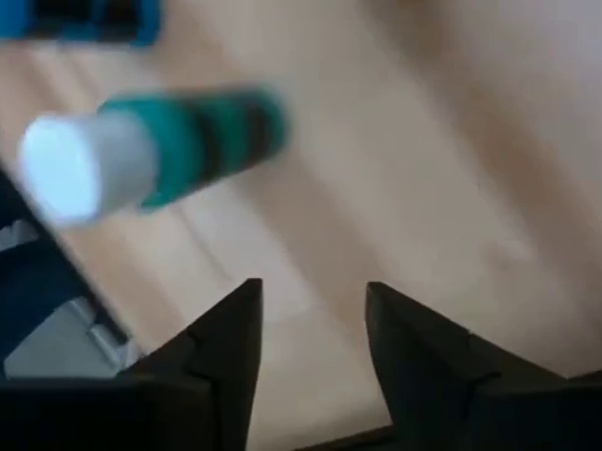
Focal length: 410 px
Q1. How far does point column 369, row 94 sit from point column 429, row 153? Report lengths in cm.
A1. 3.2 centimetres

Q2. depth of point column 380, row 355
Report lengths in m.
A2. 0.092 metres

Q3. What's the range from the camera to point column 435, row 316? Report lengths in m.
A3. 0.083 metres

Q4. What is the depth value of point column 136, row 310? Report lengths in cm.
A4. 25.7 centimetres

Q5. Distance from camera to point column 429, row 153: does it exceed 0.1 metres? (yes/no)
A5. yes

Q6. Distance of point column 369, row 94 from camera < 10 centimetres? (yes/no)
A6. no

